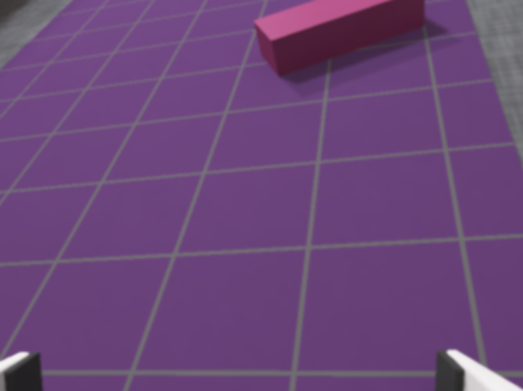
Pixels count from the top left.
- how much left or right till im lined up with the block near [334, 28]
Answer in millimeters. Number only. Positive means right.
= 44
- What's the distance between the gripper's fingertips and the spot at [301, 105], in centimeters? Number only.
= 17.9
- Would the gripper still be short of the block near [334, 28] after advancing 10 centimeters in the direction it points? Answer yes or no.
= yes
